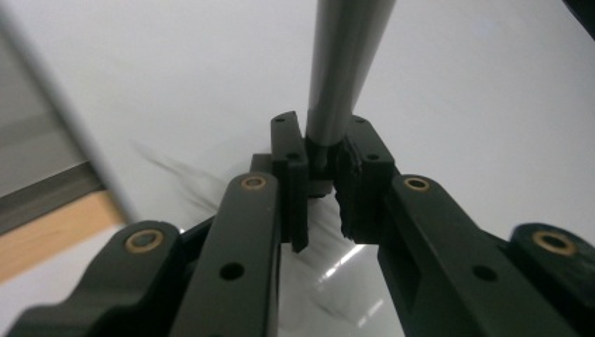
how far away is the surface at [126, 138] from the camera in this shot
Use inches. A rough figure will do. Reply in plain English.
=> The surface at [126, 138] appears at a camera distance of 4 in.
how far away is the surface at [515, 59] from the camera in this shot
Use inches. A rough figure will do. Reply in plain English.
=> The surface at [515, 59] appears at a camera distance of 8 in.
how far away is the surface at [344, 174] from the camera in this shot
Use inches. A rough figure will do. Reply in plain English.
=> The surface at [344, 174] appears at a camera distance of 4 in.
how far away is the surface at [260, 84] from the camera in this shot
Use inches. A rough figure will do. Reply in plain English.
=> The surface at [260, 84] appears at a camera distance of 5 in.
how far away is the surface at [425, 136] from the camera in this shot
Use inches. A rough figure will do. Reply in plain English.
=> The surface at [425, 136] appears at a camera distance of 6 in.
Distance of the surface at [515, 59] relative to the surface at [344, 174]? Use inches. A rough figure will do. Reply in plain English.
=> Taking depth into account, the surface at [344, 174] and the surface at [515, 59] are 8 in apart.
